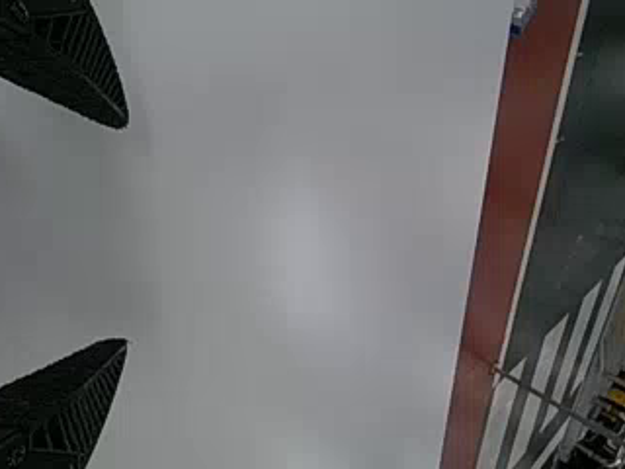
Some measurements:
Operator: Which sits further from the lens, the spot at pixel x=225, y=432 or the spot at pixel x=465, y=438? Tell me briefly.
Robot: Farther: the spot at pixel x=465, y=438
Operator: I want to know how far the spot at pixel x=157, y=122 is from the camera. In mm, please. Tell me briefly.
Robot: The spot at pixel x=157, y=122 sits about 229 millimetres away.
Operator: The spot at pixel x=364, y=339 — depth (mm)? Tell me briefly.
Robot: Around 447 millimetres.
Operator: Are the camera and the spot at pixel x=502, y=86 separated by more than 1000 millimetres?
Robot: Yes
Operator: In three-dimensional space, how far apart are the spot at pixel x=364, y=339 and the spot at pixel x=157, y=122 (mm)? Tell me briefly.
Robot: About 310 millimetres, straight-line.
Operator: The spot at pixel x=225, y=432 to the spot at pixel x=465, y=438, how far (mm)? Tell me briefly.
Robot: Around 3753 millimetres, point to point.
